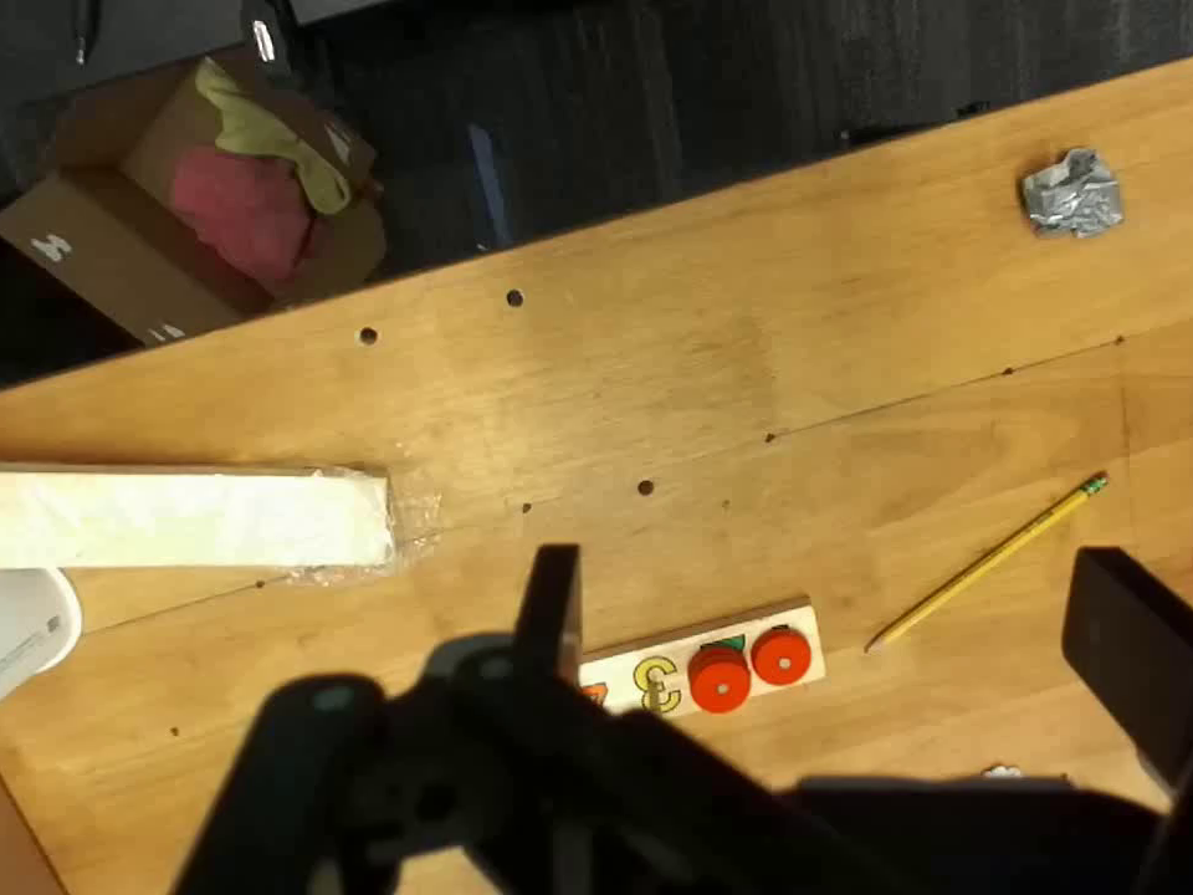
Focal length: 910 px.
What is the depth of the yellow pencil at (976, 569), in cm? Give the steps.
True size: about 18.2 cm
Opposite edges: (865, 651), (1106, 476)
Apparent size = sqrt((1106 - 865)^2 + (651 - 476)^2) = 298 px
Distance from the camera = focal length * true size / apparent size = 910 * 18.2 / 298 = 55.6 cm
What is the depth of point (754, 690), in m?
0.579
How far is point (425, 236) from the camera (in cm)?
140.5
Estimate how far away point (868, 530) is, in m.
0.556
